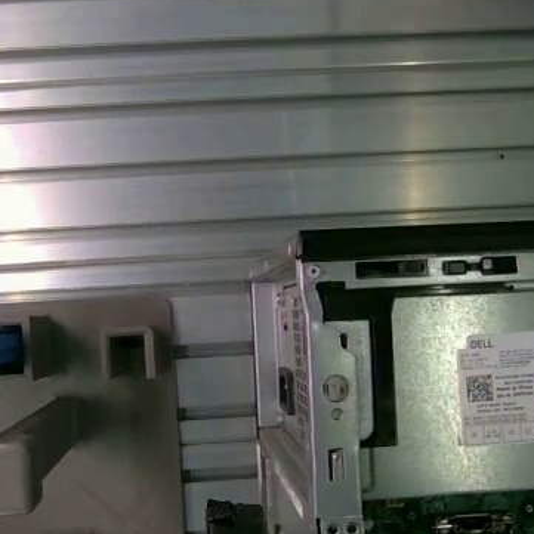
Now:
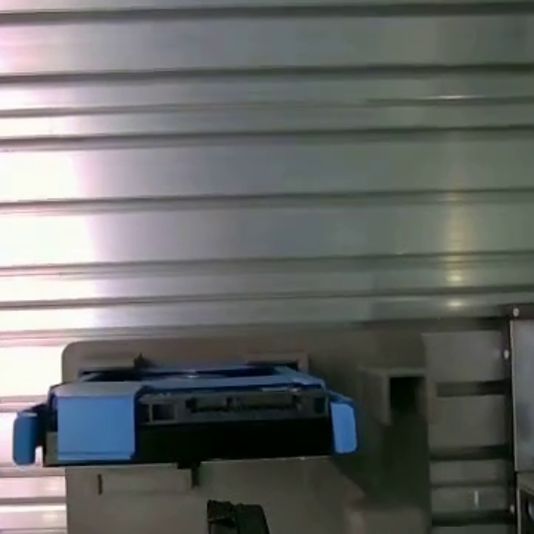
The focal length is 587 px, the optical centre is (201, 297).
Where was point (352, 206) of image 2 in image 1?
[104, 178]
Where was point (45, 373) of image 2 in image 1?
out of view
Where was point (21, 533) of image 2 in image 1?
out of view
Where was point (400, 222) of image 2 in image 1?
[150, 192]
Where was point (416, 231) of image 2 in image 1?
[166, 200]
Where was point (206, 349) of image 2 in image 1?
out of view
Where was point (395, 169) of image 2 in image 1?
[146, 142]
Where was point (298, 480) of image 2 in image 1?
hidden
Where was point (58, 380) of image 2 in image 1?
out of view
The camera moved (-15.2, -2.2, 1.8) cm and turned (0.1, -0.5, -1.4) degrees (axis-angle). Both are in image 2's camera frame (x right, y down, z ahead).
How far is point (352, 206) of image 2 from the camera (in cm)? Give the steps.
Match in image 1: (104, 178)
Lens distortion: small
With the camera's turn undone = (104, 178) rotated by (-0.1, 0.5, 1.4) degrees = (112, 177)
Disparity in x = 112 − 352 = -240 px
Pixels from centre = 112 − 201 = -89 px
Depth = (focal length × move right − pixels from centre × move ahead) / disparity = (587 × (-15.2) − (-89) × 1.8) / (-240) = (-8922.4 − (-160.2)) / (-240) = -8762.2 / (-240) = 36.5 cm
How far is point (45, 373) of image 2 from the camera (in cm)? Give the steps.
Match in image 1: out of view, so can't triangulate
Estimated depth ≈ 35.7 cm
